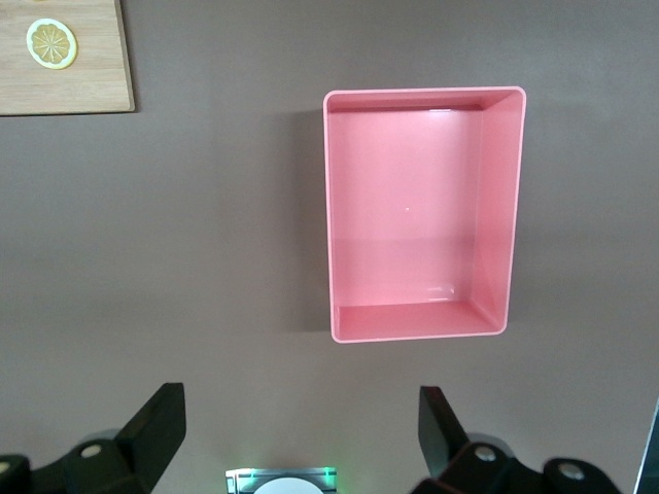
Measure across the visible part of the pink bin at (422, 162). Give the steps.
Actual size ≈ 25.6 cm
Opposite edges: (328, 217), (515, 212)
Size in pixels = √((515 - 328)² + (217 - 212)²) = 187 px
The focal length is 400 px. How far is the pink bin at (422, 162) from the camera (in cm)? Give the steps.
Distance from the camera = focal length × actual size / size in pixels = 400 × 25.6 / 187 = 54.8 cm
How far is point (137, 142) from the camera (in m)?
0.56
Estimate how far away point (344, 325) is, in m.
0.57
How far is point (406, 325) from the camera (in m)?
0.57
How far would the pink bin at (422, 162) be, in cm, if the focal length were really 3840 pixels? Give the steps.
Distance from the camera = focal length × actual size / size in pixels = 3840 × 25.6 / 187 = 525.7 cm
